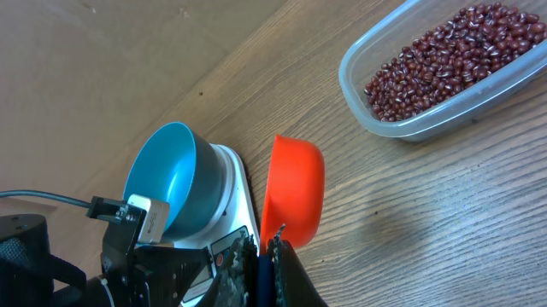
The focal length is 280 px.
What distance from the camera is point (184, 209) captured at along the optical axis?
310mm

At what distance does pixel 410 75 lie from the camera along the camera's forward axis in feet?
0.861

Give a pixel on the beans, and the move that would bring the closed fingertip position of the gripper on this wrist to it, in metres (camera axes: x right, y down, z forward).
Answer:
(444, 60), offset (0.154, -0.116, 0.149)

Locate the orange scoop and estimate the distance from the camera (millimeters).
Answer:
[295, 192], 132 millimeters

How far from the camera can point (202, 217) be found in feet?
1.134

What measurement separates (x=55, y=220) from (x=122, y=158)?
15.77 inches

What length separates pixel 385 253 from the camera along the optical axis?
10.30 inches

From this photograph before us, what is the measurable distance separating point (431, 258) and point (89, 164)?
2.721ft

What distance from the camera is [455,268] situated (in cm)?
22.5

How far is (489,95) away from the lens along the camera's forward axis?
196 millimetres

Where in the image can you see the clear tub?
(427, 128)

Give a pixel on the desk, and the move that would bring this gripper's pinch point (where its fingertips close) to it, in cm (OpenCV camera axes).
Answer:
(427, 223), offset (14.1, 2.9, 15.4)

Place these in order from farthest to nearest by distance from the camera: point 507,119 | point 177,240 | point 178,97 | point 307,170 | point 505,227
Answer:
point 178,97, point 177,240, point 507,119, point 505,227, point 307,170

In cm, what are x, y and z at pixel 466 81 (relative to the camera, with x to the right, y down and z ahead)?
(15.7, -5.7, 22.2)

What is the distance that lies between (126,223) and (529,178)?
0.342m

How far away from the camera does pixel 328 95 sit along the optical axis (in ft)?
1.216

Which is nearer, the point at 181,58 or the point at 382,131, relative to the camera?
the point at 382,131

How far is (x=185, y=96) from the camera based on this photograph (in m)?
0.620

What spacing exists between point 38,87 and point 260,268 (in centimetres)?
67.6

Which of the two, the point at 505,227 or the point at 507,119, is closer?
the point at 505,227

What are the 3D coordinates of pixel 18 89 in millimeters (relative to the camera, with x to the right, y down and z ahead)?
(-495, -124, 540)
